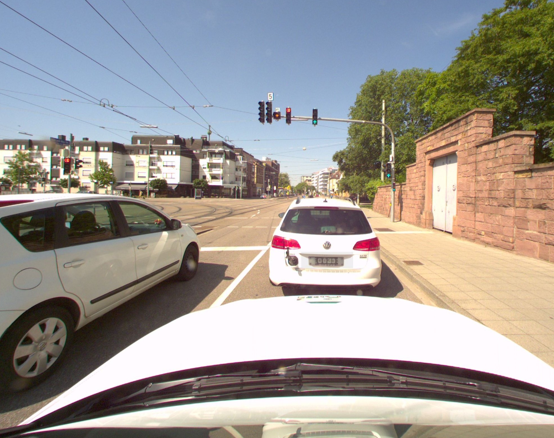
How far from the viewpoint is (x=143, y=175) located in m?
69.2

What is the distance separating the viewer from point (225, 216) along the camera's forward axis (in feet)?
60.3

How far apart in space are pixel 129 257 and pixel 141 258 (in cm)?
21

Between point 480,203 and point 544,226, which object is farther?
point 480,203

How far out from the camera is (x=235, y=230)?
37.7 feet

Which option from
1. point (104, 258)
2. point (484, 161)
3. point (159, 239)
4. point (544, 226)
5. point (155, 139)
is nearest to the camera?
point (104, 258)

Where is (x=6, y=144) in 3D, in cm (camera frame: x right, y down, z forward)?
(-6062, -1724, 6990)

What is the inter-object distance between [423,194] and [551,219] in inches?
251

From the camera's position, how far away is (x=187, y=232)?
5160 millimetres

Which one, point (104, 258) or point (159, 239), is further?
point (159, 239)

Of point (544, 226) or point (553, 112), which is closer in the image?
point (544, 226)

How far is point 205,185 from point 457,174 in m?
65.1

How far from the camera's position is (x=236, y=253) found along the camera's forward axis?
7145 millimetres

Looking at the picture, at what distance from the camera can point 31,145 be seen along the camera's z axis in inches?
2721

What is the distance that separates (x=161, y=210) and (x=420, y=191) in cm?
1055

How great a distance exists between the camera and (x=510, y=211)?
18.8 ft

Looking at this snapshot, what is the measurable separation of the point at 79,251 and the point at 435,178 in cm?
1128

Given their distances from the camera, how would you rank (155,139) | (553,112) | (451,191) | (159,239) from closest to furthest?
(159,239), (451,191), (553,112), (155,139)

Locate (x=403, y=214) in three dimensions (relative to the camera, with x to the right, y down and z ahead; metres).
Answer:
(6.88, -0.22, 13.93)

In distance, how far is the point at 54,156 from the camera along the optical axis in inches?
2706

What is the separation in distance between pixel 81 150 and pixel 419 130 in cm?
7252

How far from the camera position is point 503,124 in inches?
503

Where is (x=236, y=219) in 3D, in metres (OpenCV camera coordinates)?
(-2.25, -0.05, 16.60)
